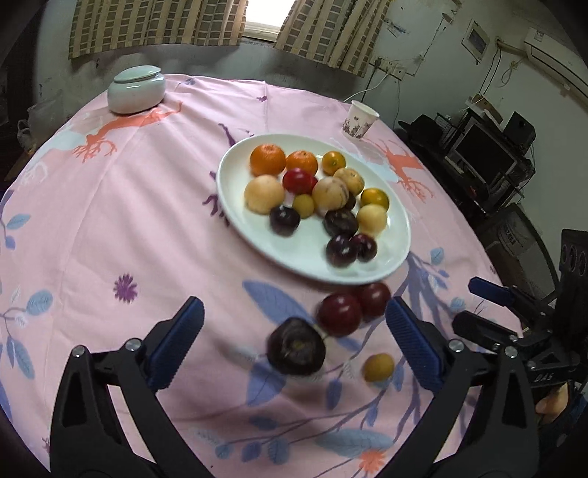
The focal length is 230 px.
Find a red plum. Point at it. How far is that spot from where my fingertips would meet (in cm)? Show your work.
Where the fingertips would meet: at (293, 292), depth: about 13.1 cm
Red plum: at (298, 181), depth: about 24.7 cm
Ahead = object depth - fingertip depth = 24.7 - 13.1 = 11.6 cm
Right of the fingertips: about 0.6 cm
Down from the fingertips: about -9.2 cm
Straight-line distance = sqrt(ahead^2 + right^2 + down^2) = sqrt(11.6^2 + 0.6^2 + (-9.2)^2) = 14.8 cm
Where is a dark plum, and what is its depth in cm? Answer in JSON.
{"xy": [296, 346], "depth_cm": 15.6}
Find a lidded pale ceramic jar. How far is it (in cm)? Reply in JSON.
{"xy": [136, 88], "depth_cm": 29.2}
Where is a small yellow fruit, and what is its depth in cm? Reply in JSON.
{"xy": [379, 367], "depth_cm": 16.0}
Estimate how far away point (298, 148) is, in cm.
34.2
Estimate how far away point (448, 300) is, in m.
0.257
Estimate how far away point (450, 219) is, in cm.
38.7
